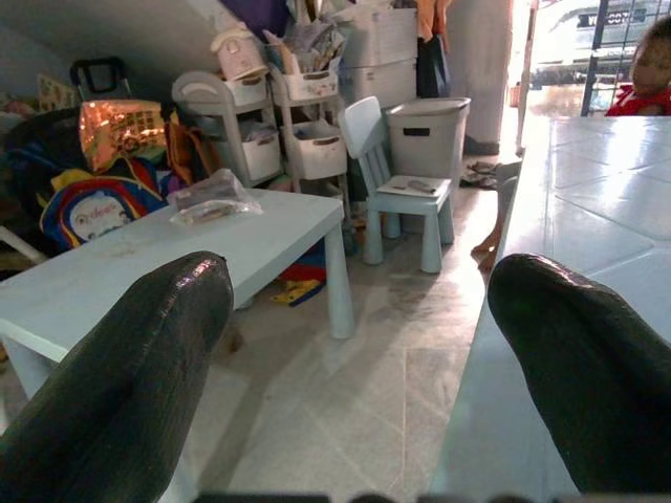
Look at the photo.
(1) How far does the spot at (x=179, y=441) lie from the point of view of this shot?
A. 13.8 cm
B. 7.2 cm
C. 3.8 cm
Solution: B
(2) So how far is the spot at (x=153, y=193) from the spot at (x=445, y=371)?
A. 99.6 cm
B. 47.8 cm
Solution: A
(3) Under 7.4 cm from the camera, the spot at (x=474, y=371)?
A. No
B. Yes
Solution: A
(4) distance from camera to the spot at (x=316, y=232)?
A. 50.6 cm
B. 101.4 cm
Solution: B
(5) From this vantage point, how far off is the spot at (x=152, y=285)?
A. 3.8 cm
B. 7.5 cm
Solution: B
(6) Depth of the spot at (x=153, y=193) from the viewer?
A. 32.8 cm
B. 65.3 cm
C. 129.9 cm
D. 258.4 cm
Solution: C
